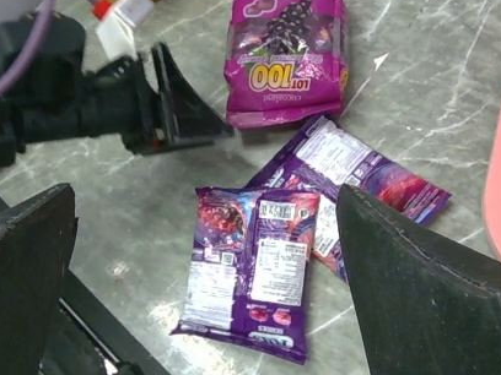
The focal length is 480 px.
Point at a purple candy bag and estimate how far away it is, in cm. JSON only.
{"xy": [254, 234], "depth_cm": 49.4}
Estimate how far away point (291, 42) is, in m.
0.526
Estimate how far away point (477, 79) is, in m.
0.524
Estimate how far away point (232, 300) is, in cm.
47.9
